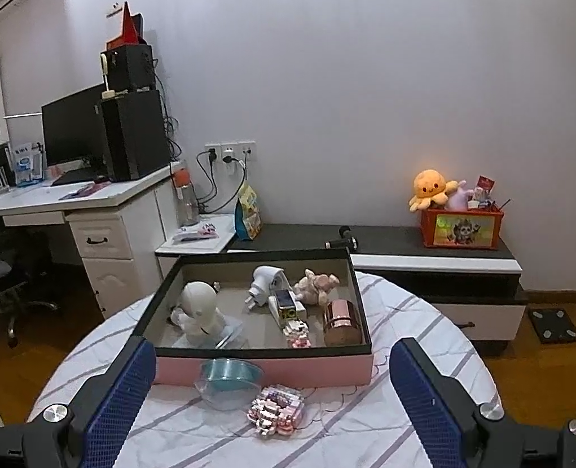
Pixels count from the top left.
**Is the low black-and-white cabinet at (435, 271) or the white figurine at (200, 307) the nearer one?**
white figurine

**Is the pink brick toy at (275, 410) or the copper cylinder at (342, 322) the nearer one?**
pink brick toy

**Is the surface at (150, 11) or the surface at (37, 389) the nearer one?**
surface at (37, 389)

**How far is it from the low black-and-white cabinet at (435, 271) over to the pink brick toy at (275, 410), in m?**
1.011

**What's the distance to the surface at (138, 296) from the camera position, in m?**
1.332

